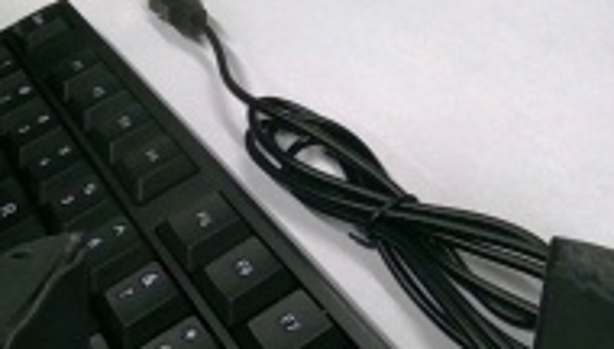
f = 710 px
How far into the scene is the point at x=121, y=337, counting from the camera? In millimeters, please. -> approximately 150 mm
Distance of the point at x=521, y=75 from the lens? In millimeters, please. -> approximately 227 mm
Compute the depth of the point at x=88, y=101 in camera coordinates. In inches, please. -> approximately 8.2 in
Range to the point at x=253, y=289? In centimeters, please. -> approximately 15.2 cm
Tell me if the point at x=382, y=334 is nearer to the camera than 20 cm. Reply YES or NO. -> YES
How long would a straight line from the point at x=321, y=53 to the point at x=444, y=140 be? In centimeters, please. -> approximately 6.1 cm
